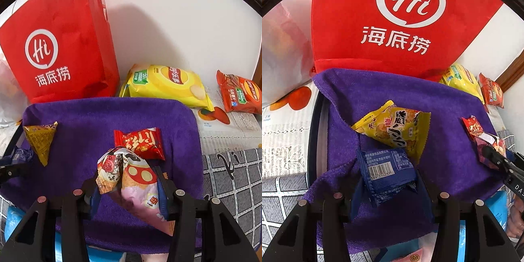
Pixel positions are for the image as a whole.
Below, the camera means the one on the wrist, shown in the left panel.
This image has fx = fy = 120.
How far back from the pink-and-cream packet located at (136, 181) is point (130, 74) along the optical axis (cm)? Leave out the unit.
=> 15.0
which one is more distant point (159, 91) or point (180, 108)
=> point (159, 91)
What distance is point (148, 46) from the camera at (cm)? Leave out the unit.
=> 25.3
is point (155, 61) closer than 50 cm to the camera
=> Yes.
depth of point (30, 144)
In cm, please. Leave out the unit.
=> 14.8
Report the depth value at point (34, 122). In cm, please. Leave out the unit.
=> 22.0
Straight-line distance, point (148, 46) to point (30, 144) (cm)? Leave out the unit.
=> 32.0
